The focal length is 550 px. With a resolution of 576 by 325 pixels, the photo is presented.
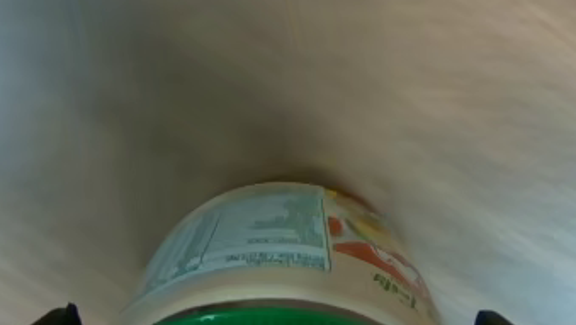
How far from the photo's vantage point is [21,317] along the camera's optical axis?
5.54 inches

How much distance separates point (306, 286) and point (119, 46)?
2.95 inches

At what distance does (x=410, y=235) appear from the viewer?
134mm

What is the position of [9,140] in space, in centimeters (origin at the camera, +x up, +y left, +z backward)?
(0.5, 6.6, -12.9)

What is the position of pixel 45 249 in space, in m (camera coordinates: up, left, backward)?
(-0.021, 0.060, -0.136)

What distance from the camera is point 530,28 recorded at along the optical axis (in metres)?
0.122

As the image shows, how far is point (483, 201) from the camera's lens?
0.132m

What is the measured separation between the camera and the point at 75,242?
0.135m

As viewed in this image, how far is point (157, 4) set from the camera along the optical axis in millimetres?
121

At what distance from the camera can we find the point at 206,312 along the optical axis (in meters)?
0.074

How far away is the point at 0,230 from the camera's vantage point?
13.5cm

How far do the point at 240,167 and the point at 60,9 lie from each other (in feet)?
0.178

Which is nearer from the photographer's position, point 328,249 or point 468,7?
point 328,249

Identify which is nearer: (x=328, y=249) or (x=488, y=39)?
(x=328, y=249)

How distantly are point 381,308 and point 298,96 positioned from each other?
59 mm

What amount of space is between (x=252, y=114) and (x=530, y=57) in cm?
6.4

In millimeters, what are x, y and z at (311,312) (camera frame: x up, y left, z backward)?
(-19, -3, -73)

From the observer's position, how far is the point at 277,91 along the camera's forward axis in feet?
0.412

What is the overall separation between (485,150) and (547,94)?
0.061 feet

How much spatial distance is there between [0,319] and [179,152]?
0.214 feet

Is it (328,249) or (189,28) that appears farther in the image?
(189,28)
